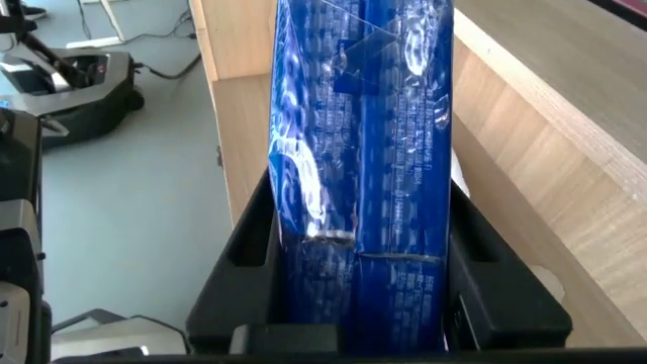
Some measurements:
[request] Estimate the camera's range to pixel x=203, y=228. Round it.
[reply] I'd say 1.4 metres.
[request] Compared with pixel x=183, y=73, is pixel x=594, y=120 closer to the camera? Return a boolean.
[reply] true
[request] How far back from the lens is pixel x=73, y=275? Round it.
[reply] I'd say 1.2 metres.
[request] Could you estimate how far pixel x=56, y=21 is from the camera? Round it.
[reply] That's 2.3 metres.
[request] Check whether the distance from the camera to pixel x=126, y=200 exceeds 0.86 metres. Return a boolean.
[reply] true
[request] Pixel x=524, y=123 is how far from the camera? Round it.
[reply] The depth is 0.5 metres.
